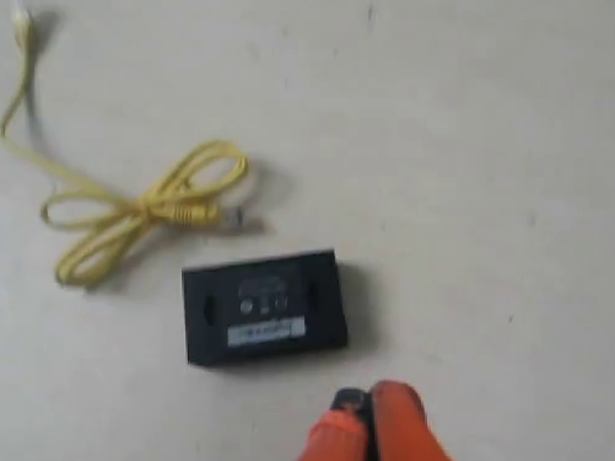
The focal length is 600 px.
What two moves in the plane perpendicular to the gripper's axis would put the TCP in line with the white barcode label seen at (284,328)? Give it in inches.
left 1.8, down 2.5

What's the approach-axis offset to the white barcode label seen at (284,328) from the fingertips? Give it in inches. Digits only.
7.1

